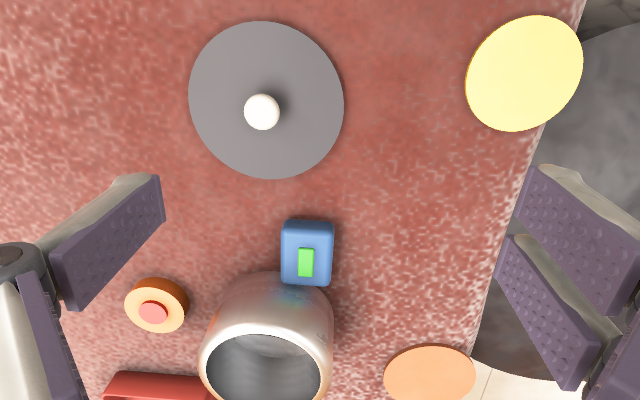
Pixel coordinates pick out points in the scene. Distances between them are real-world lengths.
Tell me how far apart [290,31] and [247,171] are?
0.374 ft

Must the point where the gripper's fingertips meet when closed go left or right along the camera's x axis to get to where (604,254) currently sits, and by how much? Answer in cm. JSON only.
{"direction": "right", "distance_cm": 5.9}

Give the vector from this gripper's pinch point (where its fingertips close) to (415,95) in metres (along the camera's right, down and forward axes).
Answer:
(0.067, -0.082, 0.151)

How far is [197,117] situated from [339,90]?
0.11m

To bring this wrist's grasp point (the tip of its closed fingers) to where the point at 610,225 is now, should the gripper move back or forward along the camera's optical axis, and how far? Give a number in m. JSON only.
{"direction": "back", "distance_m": 0.046}

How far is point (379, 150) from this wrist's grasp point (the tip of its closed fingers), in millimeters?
183

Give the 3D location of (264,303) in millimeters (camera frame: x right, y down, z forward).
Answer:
(-47, 89, 319)

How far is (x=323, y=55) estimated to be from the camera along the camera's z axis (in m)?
0.27

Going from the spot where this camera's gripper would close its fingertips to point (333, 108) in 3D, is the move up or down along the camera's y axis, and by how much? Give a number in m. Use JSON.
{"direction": "up", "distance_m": 0.073}

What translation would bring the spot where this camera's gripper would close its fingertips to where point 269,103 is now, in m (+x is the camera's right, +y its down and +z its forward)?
(-0.041, -0.072, 0.135)

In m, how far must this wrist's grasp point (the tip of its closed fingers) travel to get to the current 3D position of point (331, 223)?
0.20

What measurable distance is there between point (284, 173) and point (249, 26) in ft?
0.37

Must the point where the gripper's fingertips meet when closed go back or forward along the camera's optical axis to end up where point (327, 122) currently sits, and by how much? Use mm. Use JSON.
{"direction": "forward", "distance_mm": 159}

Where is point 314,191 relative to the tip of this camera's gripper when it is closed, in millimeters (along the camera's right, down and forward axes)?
(-9, -11, 191)

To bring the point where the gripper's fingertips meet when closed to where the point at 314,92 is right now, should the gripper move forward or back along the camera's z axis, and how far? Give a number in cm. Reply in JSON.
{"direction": "forward", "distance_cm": 14.9}

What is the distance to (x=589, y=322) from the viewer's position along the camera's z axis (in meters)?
0.09

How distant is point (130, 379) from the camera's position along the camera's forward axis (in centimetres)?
42.5

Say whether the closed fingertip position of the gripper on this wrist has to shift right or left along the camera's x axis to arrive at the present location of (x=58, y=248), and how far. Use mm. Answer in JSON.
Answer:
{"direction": "left", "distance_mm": 67}

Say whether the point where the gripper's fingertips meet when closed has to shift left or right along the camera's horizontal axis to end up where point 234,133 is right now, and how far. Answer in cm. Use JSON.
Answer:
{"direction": "left", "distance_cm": 7.3}

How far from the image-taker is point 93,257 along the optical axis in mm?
97
